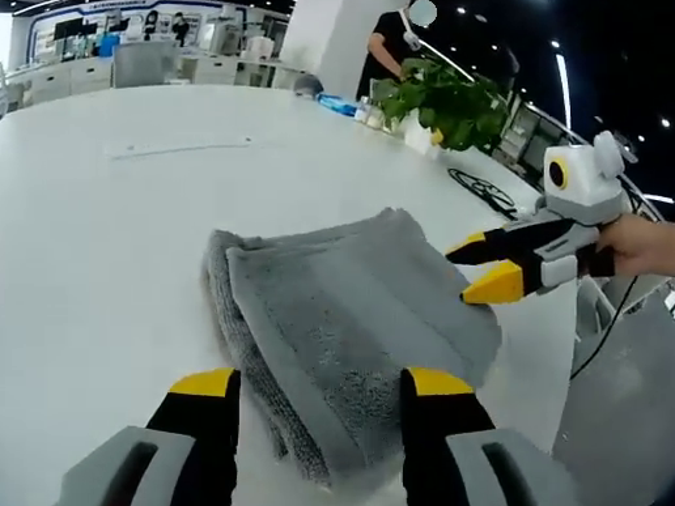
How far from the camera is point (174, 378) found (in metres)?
0.129

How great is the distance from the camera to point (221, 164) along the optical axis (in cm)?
34.1

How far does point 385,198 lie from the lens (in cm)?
41.0

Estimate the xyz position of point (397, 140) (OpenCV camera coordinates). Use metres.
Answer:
(0.183, -0.343, 0.786)

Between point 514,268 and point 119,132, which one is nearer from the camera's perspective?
point 514,268

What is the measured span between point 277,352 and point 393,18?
1.856 m

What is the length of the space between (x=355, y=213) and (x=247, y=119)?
14.91 inches

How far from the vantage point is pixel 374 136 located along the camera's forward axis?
2.389 feet

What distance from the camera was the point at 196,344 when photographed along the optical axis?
0.499 ft

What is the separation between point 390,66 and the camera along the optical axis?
1322 millimetres

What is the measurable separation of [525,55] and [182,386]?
5389mm

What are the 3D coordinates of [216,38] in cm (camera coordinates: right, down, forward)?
(-144.4, -257.1, 234.4)

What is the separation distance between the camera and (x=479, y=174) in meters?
0.874

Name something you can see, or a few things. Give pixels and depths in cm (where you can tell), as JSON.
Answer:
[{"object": "white pillar", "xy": [334, 9], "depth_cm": 228.3}, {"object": "leafy green plant", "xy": [434, 92], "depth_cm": 60.5}, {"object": "white table", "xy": [66, 229]}]

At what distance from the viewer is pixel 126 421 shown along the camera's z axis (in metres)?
0.096

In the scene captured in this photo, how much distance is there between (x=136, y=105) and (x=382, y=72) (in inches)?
52.90

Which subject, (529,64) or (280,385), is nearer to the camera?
(280,385)

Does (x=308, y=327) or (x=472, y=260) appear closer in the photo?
(x=308, y=327)
